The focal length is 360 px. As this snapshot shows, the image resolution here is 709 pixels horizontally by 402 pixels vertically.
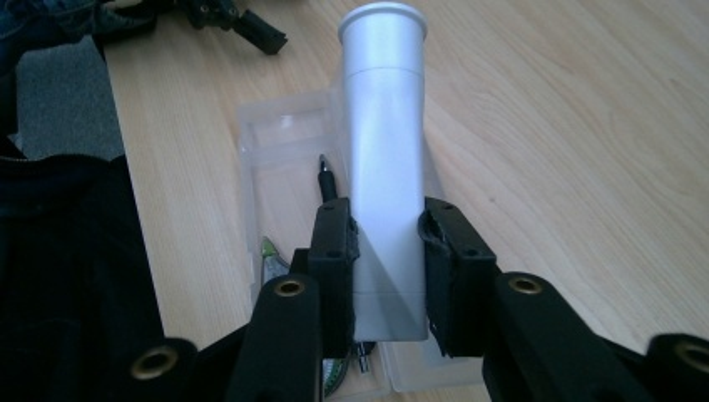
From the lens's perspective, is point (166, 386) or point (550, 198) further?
point (550, 198)

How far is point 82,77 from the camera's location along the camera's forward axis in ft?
3.84

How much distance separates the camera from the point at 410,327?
0.272 ft

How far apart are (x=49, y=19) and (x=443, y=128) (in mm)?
327

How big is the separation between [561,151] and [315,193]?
0.598 feet

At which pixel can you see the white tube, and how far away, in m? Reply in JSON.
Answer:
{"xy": [385, 158], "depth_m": 0.086}

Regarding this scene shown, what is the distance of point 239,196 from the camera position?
0.868 ft

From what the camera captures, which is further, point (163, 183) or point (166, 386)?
point (163, 183)

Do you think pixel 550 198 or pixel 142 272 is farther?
pixel 142 272

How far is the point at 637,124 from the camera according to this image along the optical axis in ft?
0.89

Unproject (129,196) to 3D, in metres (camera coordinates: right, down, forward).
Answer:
(-0.220, -0.004, 0.354)

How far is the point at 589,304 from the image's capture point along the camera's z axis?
222 mm

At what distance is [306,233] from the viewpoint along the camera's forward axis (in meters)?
0.25

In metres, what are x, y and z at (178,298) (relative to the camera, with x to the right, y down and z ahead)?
(-0.115, 0.064, 0.237)

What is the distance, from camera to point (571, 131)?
0.892 ft

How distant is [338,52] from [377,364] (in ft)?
0.81

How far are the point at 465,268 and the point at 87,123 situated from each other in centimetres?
134.1

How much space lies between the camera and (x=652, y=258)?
0.23 meters
